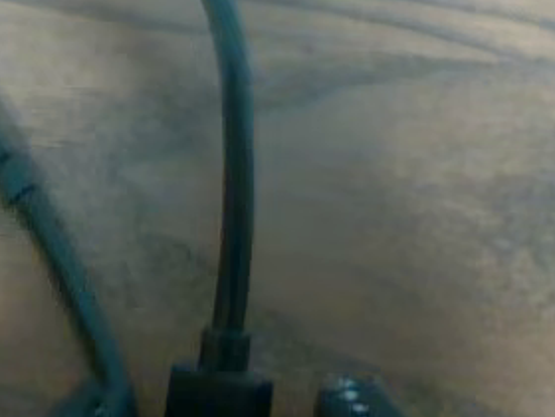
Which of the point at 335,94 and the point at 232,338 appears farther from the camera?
the point at 335,94

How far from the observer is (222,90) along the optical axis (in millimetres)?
129

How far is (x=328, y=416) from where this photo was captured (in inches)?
3.40

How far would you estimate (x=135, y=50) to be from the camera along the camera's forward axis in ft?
0.43

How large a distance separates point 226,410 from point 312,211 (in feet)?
0.14

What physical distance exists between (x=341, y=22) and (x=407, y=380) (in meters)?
0.07

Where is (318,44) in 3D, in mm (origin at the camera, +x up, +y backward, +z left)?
(35, -137, -8)

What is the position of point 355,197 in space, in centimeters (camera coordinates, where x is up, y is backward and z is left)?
(0.2, -12.5, -1.5)

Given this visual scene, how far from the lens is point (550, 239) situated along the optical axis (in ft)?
0.42

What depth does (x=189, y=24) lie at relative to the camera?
13.4 centimetres

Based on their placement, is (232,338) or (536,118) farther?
(536,118)

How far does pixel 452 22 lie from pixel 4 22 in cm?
9.6

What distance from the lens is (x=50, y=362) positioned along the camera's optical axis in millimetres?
106

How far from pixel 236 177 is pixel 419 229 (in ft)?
0.12

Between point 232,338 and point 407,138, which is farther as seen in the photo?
point 407,138

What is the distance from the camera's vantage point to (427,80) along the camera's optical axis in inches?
5.40

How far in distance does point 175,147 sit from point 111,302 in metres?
0.03

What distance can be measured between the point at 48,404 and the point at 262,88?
72 millimetres

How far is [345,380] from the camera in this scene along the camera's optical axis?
11.2 cm

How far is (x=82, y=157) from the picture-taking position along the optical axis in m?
0.12

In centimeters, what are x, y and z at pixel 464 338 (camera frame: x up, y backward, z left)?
(-2.3, -11.9, -3.3)
